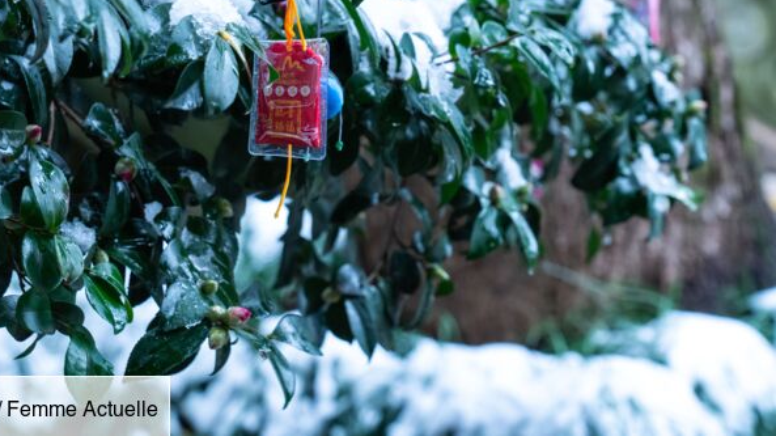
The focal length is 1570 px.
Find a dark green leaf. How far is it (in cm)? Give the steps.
Pixel: (165, 350)
Opposite edges: (126, 367), (206, 334)
Apparent size = sqrt((206 - 126)^2 + (367 - 334)^2) = 87 px
Real size ≈ 6.2 cm
Distance = focal length * real size / apparent size = 1570 * 6.2 / 87 = 111.9 cm
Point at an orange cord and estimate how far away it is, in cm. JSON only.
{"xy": [291, 34], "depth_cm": 114.5}
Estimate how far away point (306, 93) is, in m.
1.132
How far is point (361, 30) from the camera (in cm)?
121.0
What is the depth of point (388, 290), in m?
1.492
